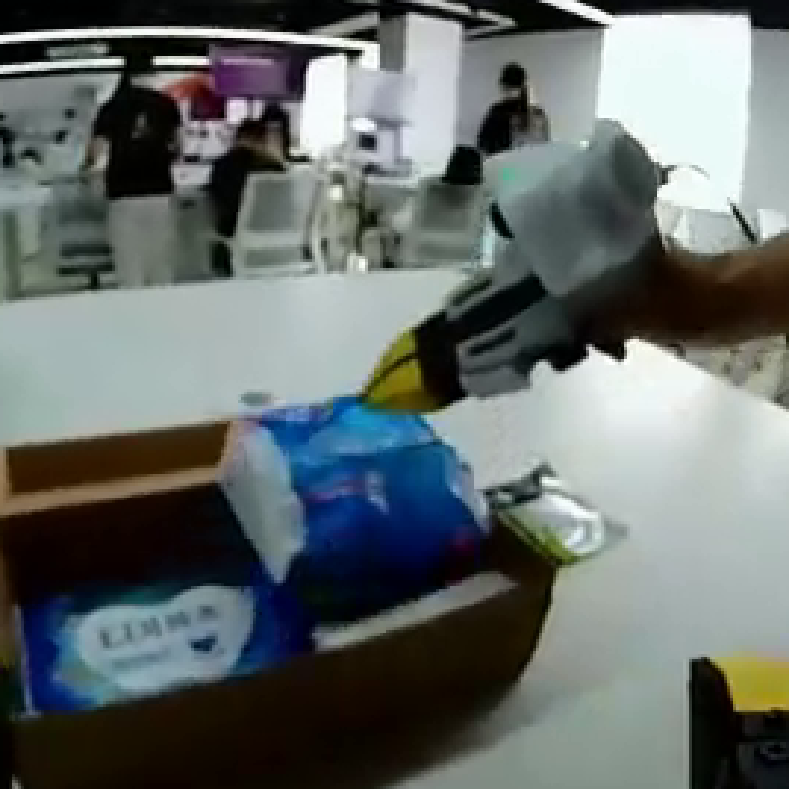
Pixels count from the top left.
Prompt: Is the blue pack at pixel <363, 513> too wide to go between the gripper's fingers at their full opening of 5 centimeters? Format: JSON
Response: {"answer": true}

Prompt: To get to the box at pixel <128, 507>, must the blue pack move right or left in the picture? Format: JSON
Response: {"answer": "left"}

